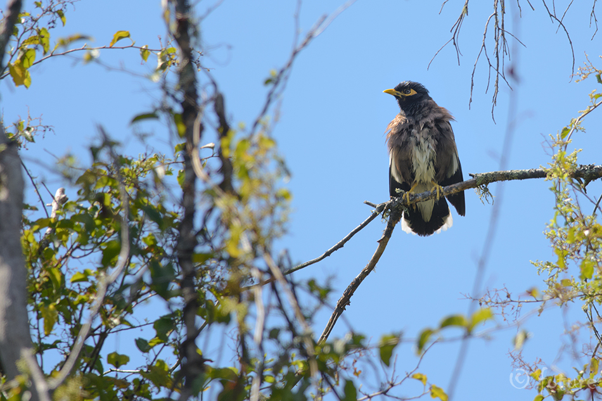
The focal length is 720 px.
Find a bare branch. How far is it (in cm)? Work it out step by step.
Pixel: (364, 272)
Edges: (320, 341), (402, 208)
Span in pixels = √((402 - 320)² + (341 - 208)²) = 156 px
Actual span ≈ 22.5 cm
Depth = focal length · actual span / span in pixels = 720 · 22.5 / 156 = 103.8 cm
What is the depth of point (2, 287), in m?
0.674
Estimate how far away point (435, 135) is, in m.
1.328
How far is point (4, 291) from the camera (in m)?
0.673
